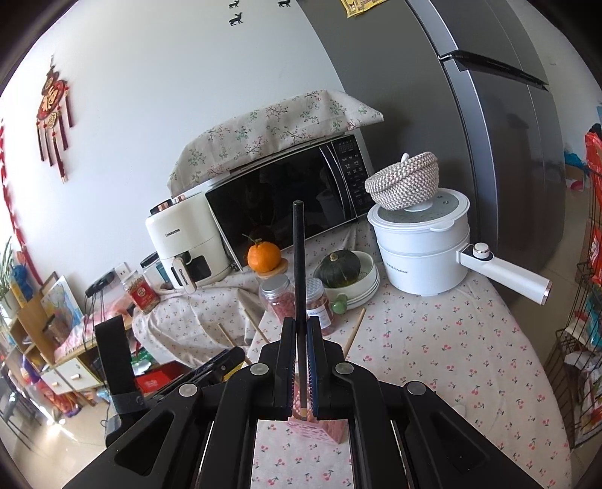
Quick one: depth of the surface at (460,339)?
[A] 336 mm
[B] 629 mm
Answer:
A
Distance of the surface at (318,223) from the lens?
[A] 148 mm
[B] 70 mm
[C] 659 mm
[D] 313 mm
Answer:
C
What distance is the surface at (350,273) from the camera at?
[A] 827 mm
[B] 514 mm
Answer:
B
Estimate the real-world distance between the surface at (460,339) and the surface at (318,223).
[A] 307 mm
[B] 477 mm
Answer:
B
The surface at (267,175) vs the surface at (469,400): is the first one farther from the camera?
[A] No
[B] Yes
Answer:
B
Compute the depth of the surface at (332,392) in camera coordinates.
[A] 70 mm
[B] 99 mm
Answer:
A
